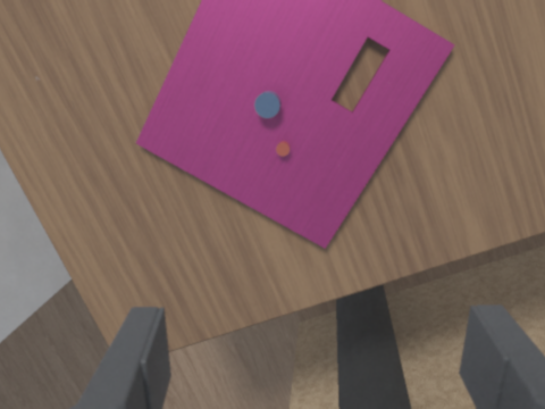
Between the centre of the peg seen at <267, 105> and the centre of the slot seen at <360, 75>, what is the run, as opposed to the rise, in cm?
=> 6
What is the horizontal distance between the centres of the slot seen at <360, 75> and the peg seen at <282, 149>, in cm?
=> 7
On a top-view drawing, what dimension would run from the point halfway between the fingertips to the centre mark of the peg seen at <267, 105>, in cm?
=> 5
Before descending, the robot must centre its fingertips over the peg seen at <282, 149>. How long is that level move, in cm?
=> 3
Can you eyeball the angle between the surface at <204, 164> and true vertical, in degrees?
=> 90
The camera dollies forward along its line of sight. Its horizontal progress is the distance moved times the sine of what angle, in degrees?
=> 18
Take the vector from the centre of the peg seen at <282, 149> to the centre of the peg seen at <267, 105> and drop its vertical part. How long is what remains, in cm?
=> 3
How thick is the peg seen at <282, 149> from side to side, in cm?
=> 1
